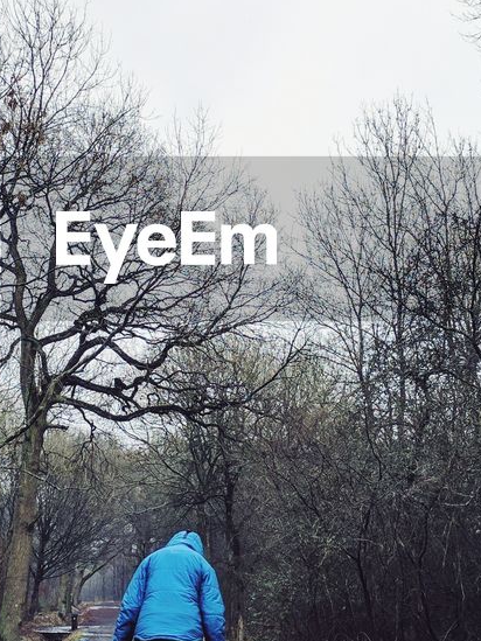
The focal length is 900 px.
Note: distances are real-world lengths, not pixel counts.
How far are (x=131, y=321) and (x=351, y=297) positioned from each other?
14.9ft

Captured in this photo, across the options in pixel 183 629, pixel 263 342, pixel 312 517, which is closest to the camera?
pixel 183 629

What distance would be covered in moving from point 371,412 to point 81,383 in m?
6.39

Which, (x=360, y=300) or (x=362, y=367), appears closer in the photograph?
(x=362, y=367)

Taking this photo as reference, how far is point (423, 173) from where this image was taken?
52.3 ft

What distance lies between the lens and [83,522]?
3847 cm

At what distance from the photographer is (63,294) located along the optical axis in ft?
55.5

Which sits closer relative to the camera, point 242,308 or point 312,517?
point 312,517

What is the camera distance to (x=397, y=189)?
53.4ft

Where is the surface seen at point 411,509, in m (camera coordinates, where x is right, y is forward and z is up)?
(2.09, 11.57, -2.30)

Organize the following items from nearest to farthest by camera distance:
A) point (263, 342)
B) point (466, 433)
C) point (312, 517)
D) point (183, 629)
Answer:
point (183, 629)
point (466, 433)
point (312, 517)
point (263, 342)

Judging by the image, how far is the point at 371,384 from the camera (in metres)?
13.0

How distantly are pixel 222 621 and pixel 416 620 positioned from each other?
6.16 meters

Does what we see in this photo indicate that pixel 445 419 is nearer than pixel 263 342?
Yes

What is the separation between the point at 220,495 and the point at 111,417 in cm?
623

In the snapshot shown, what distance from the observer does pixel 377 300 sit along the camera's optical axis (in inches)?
598

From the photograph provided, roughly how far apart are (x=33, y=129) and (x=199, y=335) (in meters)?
7.52

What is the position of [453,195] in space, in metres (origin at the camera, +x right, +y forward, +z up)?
(3.37, 14.48, 2.02)

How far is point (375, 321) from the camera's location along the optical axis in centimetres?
1506

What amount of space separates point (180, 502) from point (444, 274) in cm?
1582

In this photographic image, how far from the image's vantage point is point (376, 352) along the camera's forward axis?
521 inches

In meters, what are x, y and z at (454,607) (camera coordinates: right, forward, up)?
(2.61, 11.71, -3.50)

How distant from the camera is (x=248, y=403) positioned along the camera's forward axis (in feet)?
52.4
